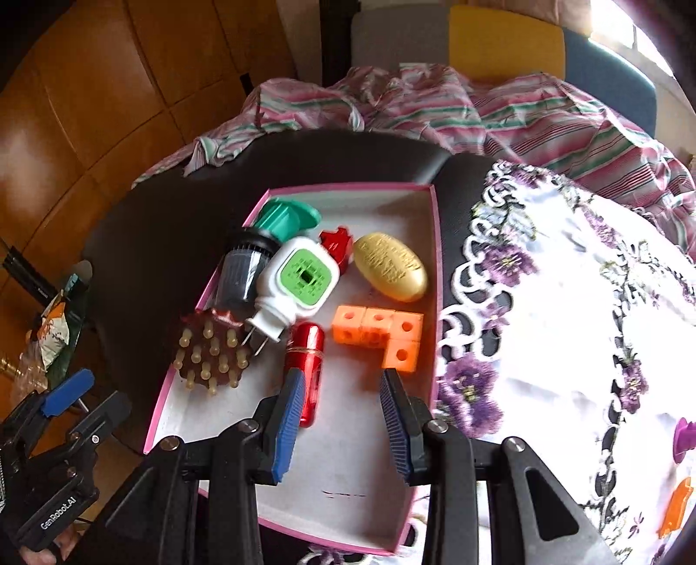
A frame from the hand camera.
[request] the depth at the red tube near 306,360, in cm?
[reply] ~17.0 centimetres
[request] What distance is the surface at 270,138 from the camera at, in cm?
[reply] ~49.0 centimetres
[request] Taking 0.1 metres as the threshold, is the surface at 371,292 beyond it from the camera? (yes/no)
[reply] Yes
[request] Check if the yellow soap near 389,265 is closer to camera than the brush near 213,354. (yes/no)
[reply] No
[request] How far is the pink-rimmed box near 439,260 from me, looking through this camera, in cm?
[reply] ~18.6 centimetres
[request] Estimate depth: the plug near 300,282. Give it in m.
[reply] ~0.185 metres
